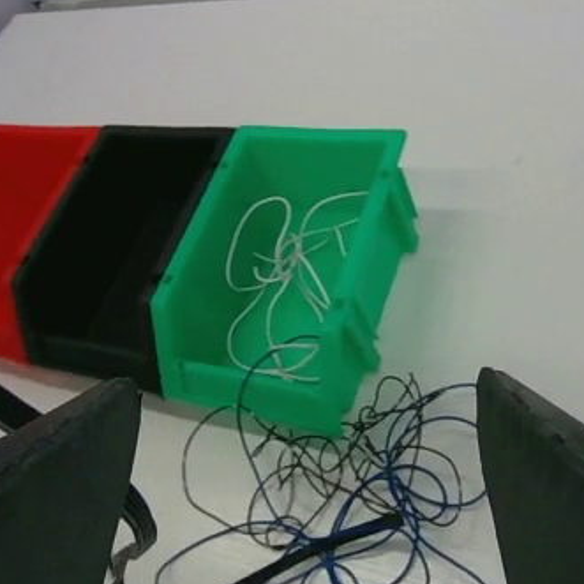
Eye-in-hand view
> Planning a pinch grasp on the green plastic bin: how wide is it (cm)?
13.0
